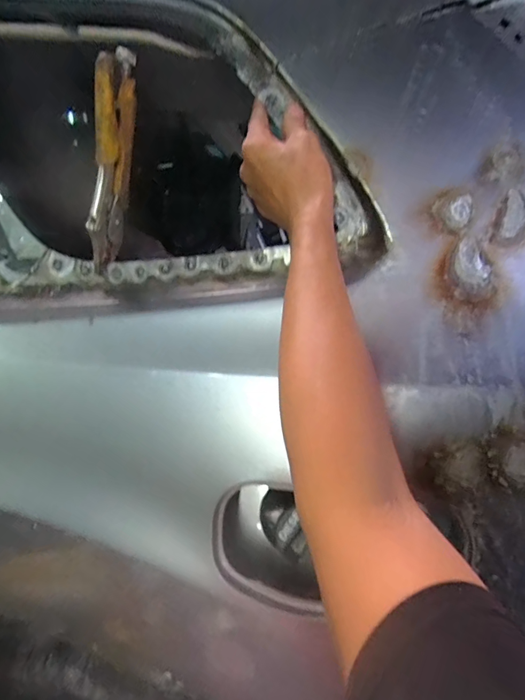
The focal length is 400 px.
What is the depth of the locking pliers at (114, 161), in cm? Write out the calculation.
Edges: (118, 46), (105, 269)
Actual span across the line of sight ≈ 23.2 cm
Apparent span = sqrt((118 - 105)^2 + (269 - 46)^2) = 223 px
Distance from the camera = focal length * actual span / apparent span = 400 * 23.2 / 223 = 41.6 cm
